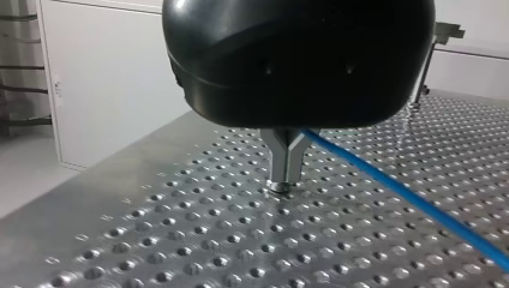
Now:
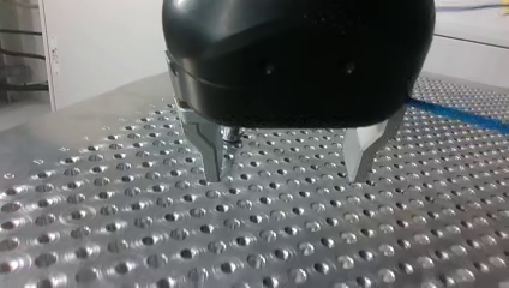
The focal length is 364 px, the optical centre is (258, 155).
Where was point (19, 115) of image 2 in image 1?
[23, 151]
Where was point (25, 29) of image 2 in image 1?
[27, 64]
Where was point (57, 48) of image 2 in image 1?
[60, 82]
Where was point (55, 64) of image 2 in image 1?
[58, 97]
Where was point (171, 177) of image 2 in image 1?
[243, 226]
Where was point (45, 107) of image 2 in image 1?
[48, 141]
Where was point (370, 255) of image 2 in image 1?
out of view
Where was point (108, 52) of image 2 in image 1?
[113, 83]
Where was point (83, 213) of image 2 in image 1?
out of view
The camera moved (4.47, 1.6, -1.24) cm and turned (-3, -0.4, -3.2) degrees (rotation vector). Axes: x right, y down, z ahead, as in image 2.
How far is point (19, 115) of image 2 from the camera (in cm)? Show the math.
In image 1: (23, 151)
Lens distortion: small
Without the rotation = (23, 151) rotated by (3, 0.4, 3.2) degrees = (27, 119)
Shift in x = 27 − 19 = 8 px, too small to triangulate
Depth ≈ 169.3 cm
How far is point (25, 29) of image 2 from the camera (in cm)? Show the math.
In image 1: (27, 64)
Lens distortion: small
Without the rotation = (27, 64) rotated by (3, 0.4, 3.2) degrees = (33, 31)
Shift in x = 33 − 25 = 8 px, too small to triangulate
Depth ≈ 168.1 cm
